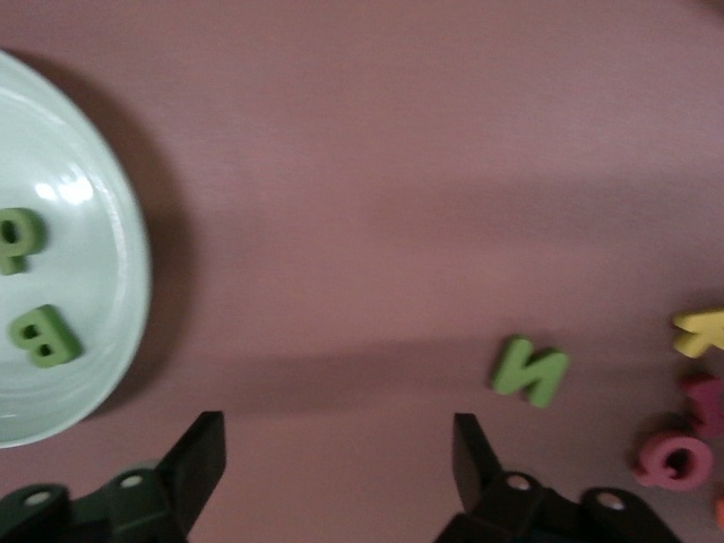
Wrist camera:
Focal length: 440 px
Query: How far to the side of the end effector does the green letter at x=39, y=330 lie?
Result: The TCP must translate sideways to align with the green letter at x=39, y=330, by 16.4cm left.
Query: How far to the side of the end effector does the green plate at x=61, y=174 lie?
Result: The TCP must translate sideways to align with the green plate at x=61, y=174, by 14.0cm left.
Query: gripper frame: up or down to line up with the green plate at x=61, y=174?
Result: To aim directly at the green plate at x=61, y=174, the end effector must shift, in its own frame, up.
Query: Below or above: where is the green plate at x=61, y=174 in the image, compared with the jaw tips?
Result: In the image, the green plate at x=61, y=174 is above the jaw tips.
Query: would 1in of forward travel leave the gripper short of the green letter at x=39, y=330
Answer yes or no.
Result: yes
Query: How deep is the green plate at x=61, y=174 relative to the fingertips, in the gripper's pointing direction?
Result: The approach-axis offset between the TCP and the green plate at x=61, y=174 is 6.0cm.
